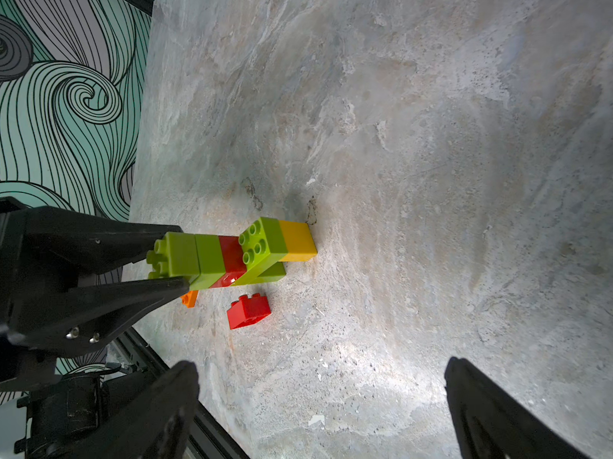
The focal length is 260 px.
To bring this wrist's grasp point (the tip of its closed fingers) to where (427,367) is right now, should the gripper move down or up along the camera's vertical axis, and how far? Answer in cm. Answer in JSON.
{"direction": "down", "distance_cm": 3.8}

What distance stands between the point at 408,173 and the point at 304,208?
10.2 cm

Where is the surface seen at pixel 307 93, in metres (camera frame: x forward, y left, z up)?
(0.259, -0.002, 0.127)

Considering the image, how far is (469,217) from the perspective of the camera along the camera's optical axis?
160 mm

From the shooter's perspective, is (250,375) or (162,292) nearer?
(162,292)

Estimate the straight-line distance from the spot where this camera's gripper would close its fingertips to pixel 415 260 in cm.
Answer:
11.7

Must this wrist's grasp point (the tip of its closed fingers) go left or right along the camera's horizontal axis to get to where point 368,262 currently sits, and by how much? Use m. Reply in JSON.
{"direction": "right", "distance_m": 0.046}

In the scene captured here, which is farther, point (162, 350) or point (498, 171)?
point (162, 350)

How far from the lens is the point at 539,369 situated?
0.135 meters

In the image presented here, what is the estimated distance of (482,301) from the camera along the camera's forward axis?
0.154m

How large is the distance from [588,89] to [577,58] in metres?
0.017

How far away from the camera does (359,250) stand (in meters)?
0.210

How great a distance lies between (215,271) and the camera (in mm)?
208

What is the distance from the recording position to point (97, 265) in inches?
8.39

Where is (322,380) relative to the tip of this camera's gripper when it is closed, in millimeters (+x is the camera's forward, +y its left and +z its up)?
(134, -10, -75)

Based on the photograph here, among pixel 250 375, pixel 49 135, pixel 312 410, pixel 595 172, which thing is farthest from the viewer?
pixel 49 135

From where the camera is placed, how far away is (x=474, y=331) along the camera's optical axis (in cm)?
15.6

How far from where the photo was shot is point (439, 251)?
0.562 ft

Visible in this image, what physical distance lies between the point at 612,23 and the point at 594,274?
0.120 meters

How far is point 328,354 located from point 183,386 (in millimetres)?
155

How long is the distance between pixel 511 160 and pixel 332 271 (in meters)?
0.145

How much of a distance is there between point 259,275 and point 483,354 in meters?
0.182

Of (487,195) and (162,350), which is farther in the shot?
(162,350)

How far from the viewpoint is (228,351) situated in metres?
0.322

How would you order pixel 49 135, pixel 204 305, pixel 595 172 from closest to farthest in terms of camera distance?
pixel 595 172, pixel 204 305, pixel 49 135

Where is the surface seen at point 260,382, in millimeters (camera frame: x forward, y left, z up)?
(282, 49, -154)

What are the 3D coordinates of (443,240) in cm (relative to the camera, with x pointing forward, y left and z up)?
(17.0, -9.3, -0.7)
